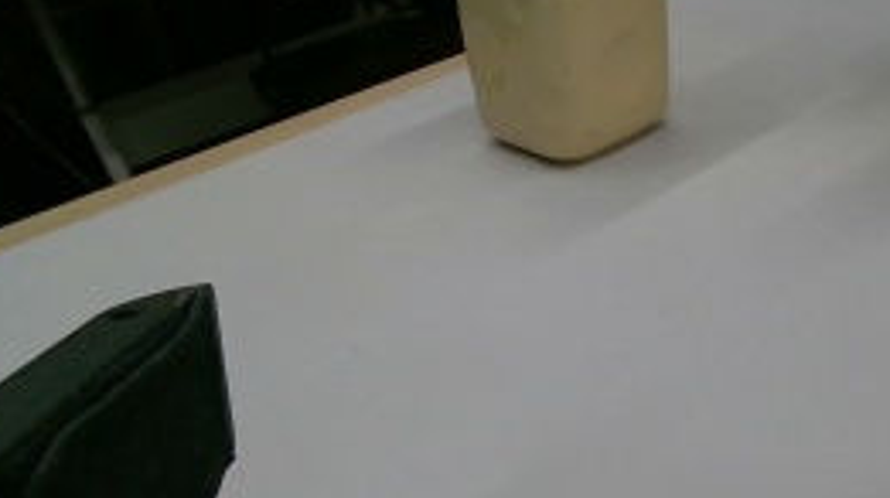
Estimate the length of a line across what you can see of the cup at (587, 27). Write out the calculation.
Real span ≈ 9.8 cm
Endpoints: (464, 35), (665, 23)
Span in pixels = sqrt((665 - 464)^2 + (35 - 23)^2) = 201 px
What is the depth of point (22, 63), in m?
1.466
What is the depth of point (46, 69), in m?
1.462
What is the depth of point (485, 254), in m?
0.312
